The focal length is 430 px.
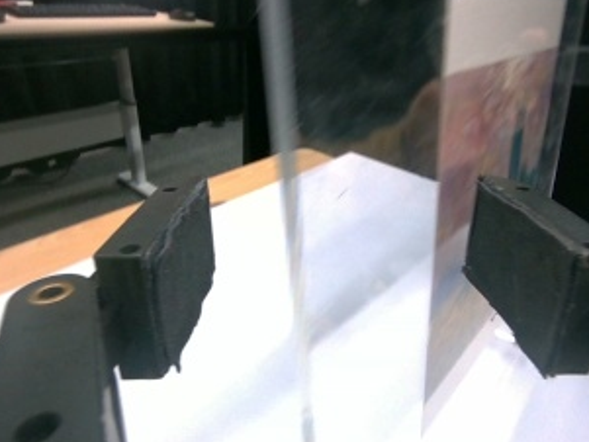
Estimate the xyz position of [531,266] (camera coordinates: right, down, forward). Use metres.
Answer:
(0.049, 0.009, 0.084)

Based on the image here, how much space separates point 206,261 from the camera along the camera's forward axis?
0.349ft

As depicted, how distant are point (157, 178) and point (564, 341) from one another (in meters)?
2.192

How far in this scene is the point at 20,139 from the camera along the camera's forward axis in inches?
63.98

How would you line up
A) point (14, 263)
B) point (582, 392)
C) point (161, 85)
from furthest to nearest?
point (161, 85), point (14, 263), point (582, 392)

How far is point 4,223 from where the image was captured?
172.2cm

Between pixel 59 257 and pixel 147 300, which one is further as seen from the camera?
pixel 59 257

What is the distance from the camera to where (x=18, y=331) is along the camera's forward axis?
0.065 m

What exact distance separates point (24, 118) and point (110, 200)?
1.498 ft

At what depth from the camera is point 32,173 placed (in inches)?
82.49

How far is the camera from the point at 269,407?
275 mm

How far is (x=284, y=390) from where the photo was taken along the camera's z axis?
287 millimetres

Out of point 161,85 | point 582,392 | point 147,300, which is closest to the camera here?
point 147,300

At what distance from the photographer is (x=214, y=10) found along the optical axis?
239.5cm

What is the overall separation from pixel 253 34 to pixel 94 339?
62.06 inches

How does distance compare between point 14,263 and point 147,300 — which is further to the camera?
point 14,263

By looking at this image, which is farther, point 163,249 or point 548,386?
point 548,386

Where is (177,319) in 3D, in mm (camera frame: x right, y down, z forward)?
(-23, 20, 86)

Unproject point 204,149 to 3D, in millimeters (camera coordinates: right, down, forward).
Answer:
(-524, -419, 2524)

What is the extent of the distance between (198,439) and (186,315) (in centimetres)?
20.0

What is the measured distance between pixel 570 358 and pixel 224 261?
1.168ft

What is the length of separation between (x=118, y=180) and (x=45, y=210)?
14.00 inches

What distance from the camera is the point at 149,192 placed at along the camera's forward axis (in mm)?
1987
